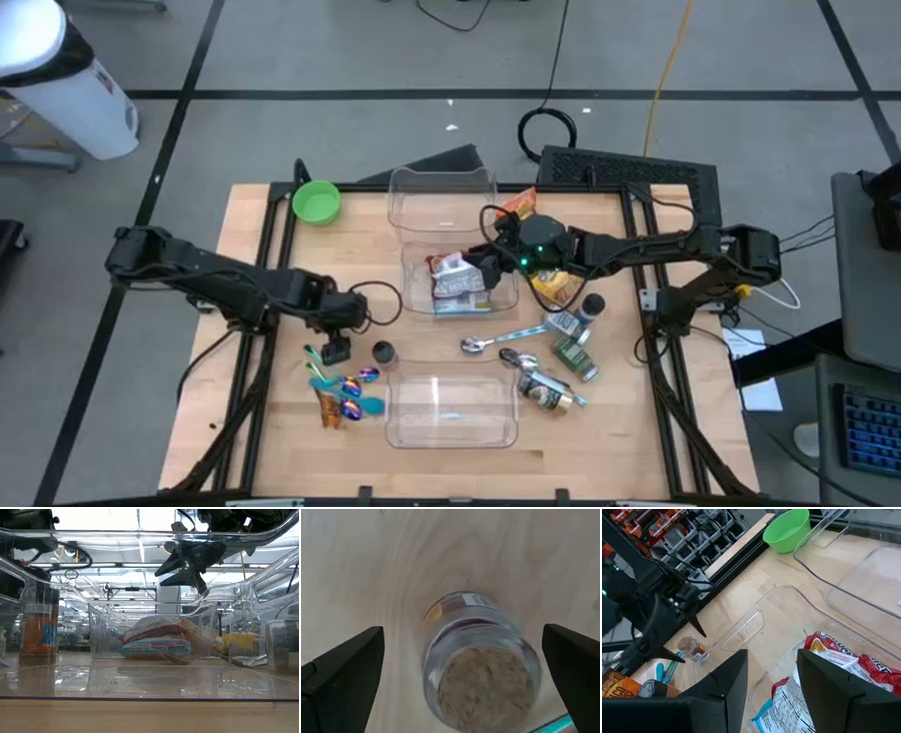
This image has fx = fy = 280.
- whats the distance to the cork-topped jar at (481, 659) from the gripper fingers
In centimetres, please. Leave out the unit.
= 2.7
